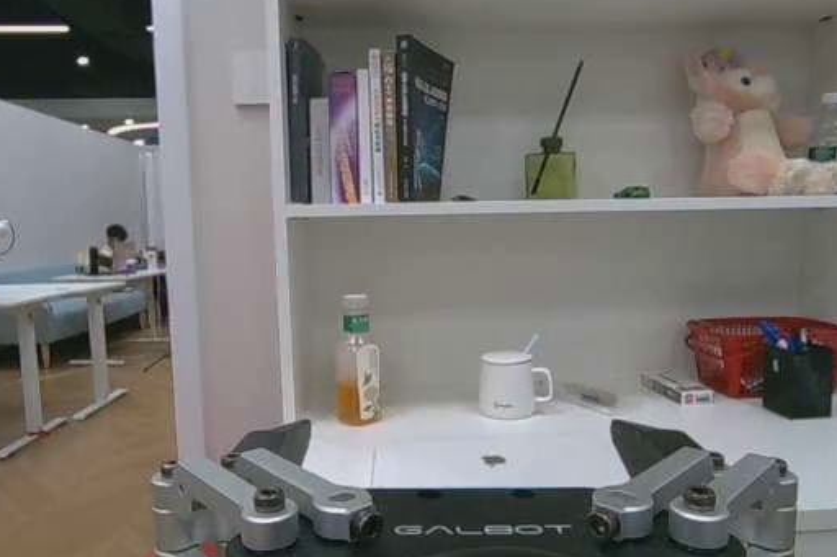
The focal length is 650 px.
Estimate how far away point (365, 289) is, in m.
1.215
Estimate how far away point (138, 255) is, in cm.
533.2
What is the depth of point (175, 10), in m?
1.144
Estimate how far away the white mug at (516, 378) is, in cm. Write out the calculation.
True span ~ 10.6 cm
Edge pixels: (516, 352), (516, 418)
Span in the image = 418 - 352 = 66 px
Distance from the camera = focal length * true span / span in the image = 650 * 10.6 / 66 = 104.4 cm
